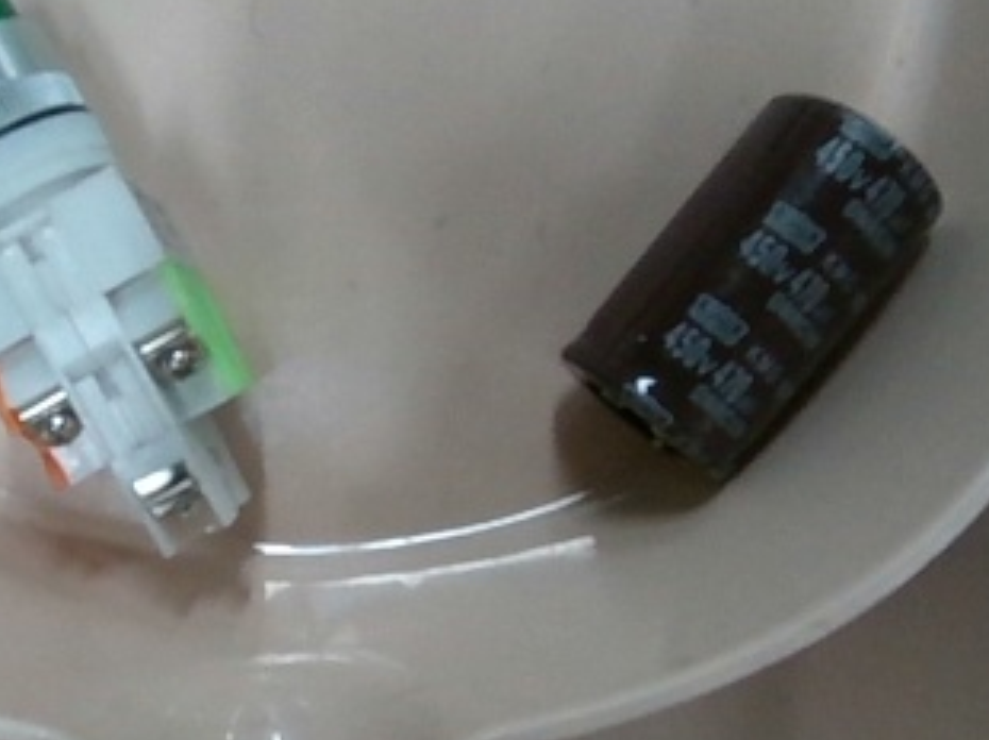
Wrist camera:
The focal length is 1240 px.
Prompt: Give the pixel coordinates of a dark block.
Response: [760, 285]

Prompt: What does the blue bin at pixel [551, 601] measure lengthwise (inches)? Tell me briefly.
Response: The camera can't see the blue bin from here.

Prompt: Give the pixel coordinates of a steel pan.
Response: This photo doesn't show any steel pan.

